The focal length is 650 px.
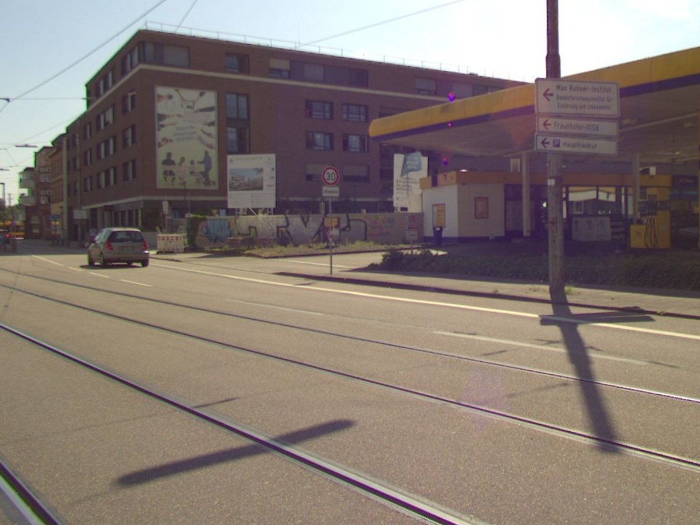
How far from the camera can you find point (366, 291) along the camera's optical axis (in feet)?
52.0

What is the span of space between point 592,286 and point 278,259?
743 inches

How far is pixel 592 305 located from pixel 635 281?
3007 millimetres

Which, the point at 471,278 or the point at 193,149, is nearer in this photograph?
the point at 471,278

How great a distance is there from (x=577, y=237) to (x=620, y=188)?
4.12 meters

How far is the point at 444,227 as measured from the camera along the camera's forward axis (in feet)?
108

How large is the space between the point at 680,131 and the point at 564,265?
12.4 metres

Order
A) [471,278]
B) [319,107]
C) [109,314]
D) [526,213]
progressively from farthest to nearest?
[319,107], [526,213], [471,278], [109,314]

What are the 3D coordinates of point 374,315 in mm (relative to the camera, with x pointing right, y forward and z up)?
(435, 10910, -859)

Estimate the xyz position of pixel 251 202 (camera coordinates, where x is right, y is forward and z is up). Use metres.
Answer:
(-5.58, 38.10, 3.38)

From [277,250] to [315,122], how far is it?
30.2 metres

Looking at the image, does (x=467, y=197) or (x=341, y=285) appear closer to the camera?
(x=341, y=285)

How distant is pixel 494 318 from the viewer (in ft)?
33.2

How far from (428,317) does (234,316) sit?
3307mm

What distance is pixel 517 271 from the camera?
16.9 metres

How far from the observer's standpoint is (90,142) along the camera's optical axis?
242 ft

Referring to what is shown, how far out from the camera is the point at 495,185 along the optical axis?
31744mm

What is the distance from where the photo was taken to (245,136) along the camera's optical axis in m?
61.7

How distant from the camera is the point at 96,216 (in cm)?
7591

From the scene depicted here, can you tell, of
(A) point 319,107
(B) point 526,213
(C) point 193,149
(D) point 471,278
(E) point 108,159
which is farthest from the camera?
(E) point 108,159

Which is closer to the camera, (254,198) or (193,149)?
(254,198)

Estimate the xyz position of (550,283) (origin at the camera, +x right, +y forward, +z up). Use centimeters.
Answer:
(480, 1507, -51)

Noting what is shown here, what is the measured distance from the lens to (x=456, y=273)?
18942 mm
